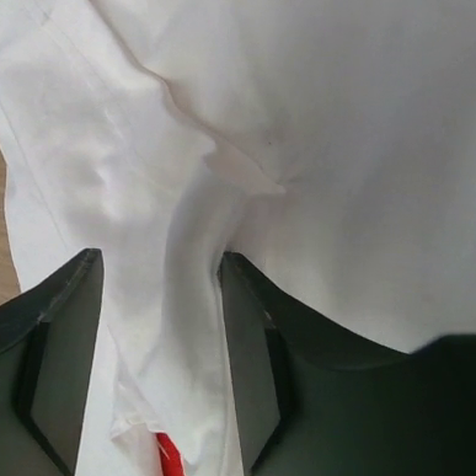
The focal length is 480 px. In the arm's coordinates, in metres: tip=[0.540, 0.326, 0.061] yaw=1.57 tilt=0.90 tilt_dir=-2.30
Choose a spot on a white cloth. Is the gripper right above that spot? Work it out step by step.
White cloth: at (263, 94)
Where the gripper would land: (207, 239)
Offset right in the picture ≈ 0.012 m
Offset up in the picture ≈ 0.049 m
Picture right, in the arm's axes = (cos(yaw), sin(yaw)) = (cos(1.57), sin(1.57)) = (0.001, 1.000)
Picture up, in the arm's axes = (-sin(yaw), cos(yaw)) = (-1.000, 0.001)
Move = offset right × picture right + offset up × picture up = 0.012 × (0.001, 1.000) + 0.049 × (-1.000, 0.001) = (-0.049, 0.012) m
Target = tip + move = (0.540, 0.326) + (-0.049, 0.012) = (0.491, 0.338) m
Distance to move = √((-0.049)² + 0.012²) = 0.050 m
Lined up (within 0.02 m)? 0.050 ≥ 0.02, so no
